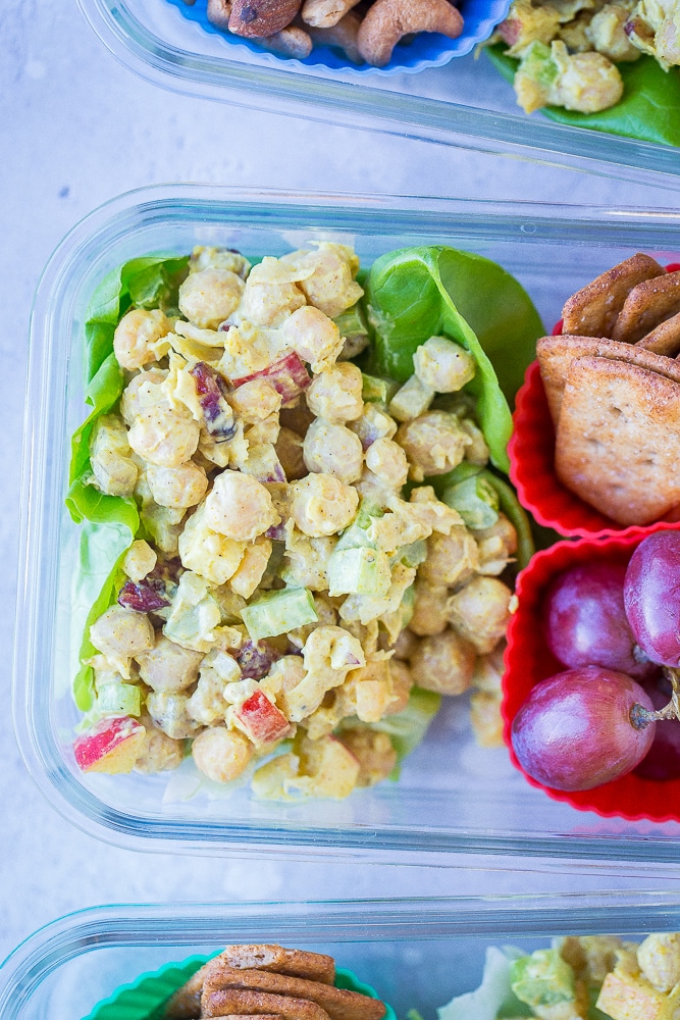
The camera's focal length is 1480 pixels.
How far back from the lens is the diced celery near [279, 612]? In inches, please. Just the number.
10.9
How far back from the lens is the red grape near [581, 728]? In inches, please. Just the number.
10.8
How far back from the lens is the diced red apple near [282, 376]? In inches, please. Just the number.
11.0
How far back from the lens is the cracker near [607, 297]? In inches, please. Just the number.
10.9
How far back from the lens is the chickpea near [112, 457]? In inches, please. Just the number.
11.0
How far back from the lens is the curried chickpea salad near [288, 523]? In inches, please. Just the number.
10.9
